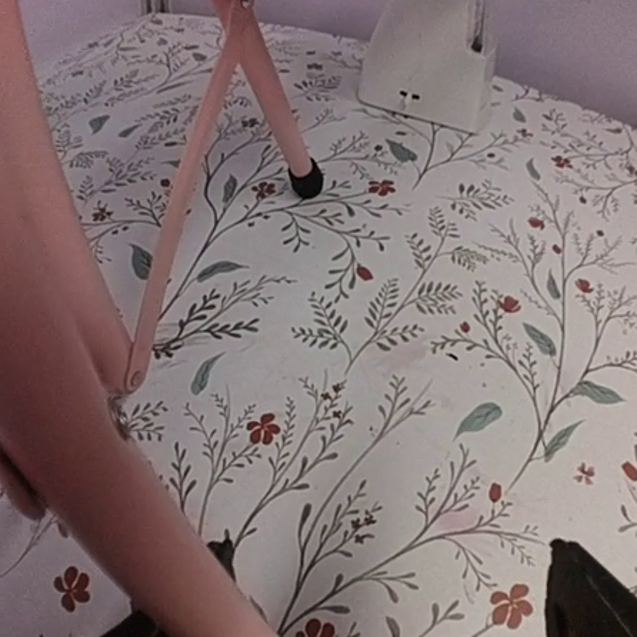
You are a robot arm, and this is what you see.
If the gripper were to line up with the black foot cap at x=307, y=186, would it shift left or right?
Left, as far as I can tell.
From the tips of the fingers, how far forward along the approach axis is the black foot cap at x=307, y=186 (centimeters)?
That'd be 22.9 centimeters.
